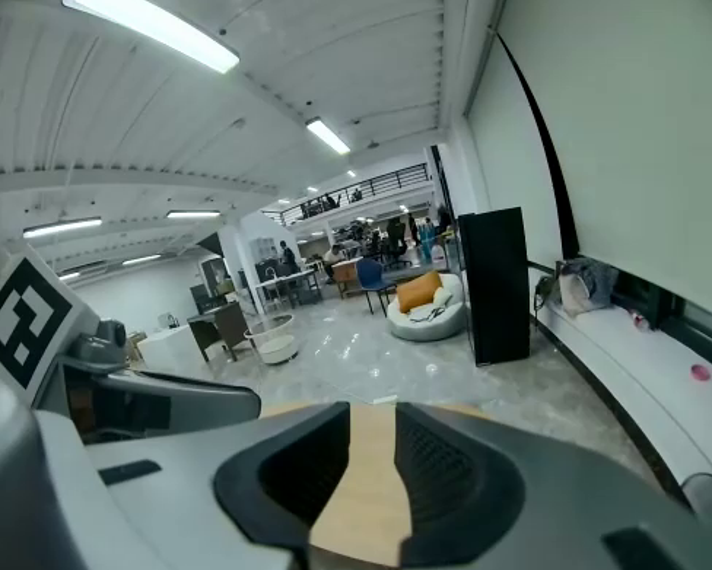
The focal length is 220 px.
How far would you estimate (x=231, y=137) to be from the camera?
93.46 inches

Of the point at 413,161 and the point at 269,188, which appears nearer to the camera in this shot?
the point at 269,188

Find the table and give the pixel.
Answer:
[365,503]

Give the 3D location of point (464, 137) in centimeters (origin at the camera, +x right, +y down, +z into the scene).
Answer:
(156.0, -219.2, 268.6)

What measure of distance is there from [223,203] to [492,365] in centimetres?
545.7

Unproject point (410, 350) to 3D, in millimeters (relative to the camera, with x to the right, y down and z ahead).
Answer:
(496, 596, 1896)

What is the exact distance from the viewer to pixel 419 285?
2377mm

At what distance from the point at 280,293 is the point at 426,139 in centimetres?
473.1

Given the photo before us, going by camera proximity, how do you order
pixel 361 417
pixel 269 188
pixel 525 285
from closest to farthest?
pixel 361 417
pixel 525 285
pixel 269 188

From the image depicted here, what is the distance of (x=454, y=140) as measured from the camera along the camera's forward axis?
9.750ft

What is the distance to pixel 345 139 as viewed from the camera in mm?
3406

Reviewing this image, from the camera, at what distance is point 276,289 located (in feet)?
16.997

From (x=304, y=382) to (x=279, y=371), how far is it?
0.491 meters

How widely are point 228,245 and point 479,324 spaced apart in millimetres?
6548

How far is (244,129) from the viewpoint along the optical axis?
2309 mm

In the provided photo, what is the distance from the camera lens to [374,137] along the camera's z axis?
357.5 centimetres

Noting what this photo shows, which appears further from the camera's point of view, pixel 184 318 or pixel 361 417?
pixel 184 318

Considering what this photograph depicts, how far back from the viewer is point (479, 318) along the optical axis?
4.241 feet
